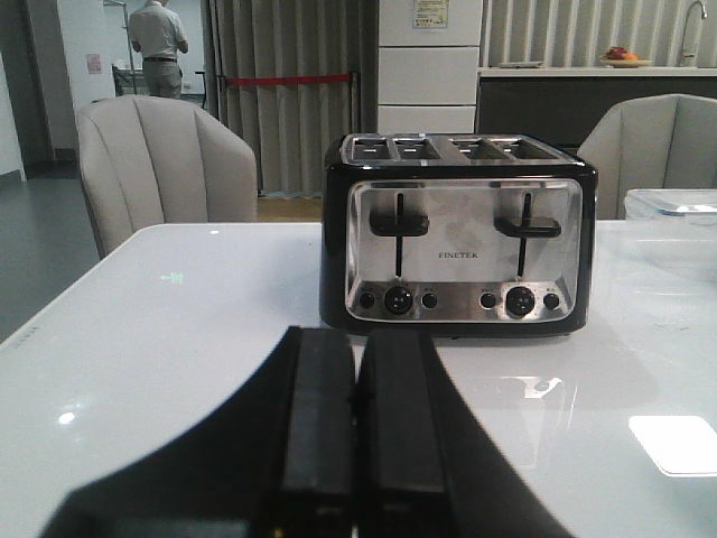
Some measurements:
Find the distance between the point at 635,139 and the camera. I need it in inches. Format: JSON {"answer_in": 65.8}
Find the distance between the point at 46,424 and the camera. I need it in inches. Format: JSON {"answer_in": 16.7}
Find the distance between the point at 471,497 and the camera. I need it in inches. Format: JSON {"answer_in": 2.8}
